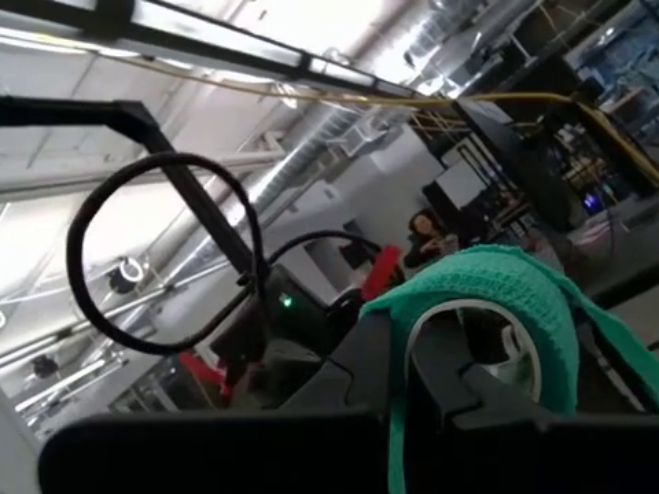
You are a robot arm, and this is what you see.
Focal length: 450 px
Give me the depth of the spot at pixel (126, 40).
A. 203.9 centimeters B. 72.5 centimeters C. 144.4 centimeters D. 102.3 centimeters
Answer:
C
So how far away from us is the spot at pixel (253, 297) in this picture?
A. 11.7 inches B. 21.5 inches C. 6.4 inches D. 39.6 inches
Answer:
A
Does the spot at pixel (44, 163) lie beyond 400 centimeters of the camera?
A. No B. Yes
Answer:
A
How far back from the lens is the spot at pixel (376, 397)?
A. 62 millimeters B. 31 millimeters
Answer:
A
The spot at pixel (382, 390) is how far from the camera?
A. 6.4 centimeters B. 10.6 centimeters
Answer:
A
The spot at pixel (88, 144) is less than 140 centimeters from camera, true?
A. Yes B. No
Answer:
B
